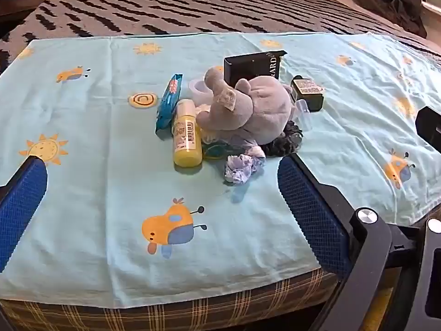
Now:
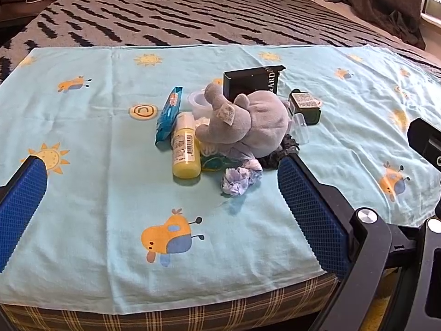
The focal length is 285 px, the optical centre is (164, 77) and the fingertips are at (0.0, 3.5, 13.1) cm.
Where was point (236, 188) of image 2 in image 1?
[239, 176]
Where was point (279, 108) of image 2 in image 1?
[281, 94]
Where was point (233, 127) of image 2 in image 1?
[234, 112]
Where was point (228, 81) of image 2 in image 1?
[229, 67]
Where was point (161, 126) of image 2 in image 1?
[160, 114]
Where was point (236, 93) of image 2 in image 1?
[237, 78]
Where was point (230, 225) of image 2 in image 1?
[233, 215]
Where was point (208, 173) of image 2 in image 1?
[210, 161]
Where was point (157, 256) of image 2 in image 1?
[158, 248]
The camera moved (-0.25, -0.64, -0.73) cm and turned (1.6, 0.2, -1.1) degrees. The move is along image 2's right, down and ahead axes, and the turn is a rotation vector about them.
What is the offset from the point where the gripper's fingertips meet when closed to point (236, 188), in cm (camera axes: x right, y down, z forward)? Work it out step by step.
Match in image 1: (239, 176)
Lens distortion: too large to triangulate
Depth ~ 27.5 cm
Right of the camera ~ 7.6 cm
Down from the camera ~ 11.7 cm
From the fingertips = (right, down, depth) - fingertips = (7.6, 11.7, 27.5) - (0.0, 3.5, 13.1) = (7.6, 8.2, 14.4) cm
Between the fingers? no
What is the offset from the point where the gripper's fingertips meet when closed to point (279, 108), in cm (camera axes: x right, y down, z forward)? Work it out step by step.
Match in image 1: (281, 94)
Lens distortion: small
With the camera's turn undone = (281, 94) rotated by (-1.6, -0.2, 1.1) degrees = (280, 104)
Parallax in y = 104 - 108 = -4 px, too small to triangulate
Depth ~ 30.8 cm
Right of the camera ~ 13.3 cm
Down from the camera ~ 3.6 cm
From the fingertips = (right, down, depth) - fingertips = (13.3, 3.6, 30.8) - (0.0, 3.5, 13.1) = (13.3, 0.1, 17.7) cm
Between the fingers? no
